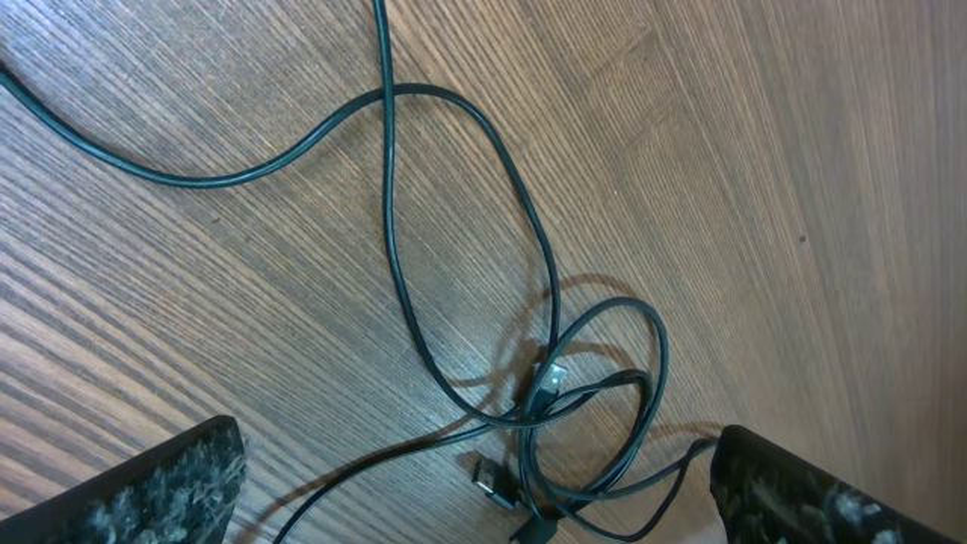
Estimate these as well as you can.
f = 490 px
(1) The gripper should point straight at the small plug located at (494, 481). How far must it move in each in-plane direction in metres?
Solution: right 0.006 / down 0.122
